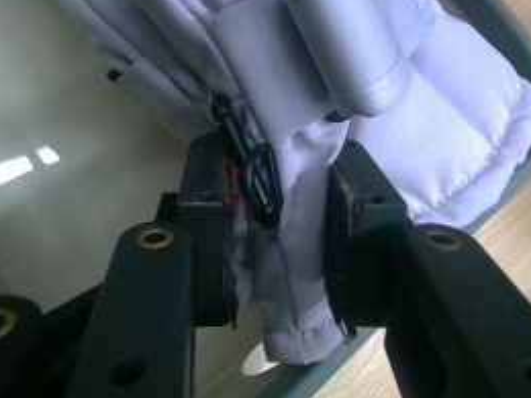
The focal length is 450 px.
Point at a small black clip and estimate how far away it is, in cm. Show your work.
Location: (254, 160)
Edge pixels: (228, 98), (277, 221)
Apparent size = sqrt((277 - 228)^2 + (221 - 98)^2) = 132 px
True size: about 2.7 cm
Depth = focal length * true size / apparent size = 450 * 2.7 / 132 = 9.2 cm
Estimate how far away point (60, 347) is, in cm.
6.6
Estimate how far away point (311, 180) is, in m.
0.092
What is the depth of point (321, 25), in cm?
7.7
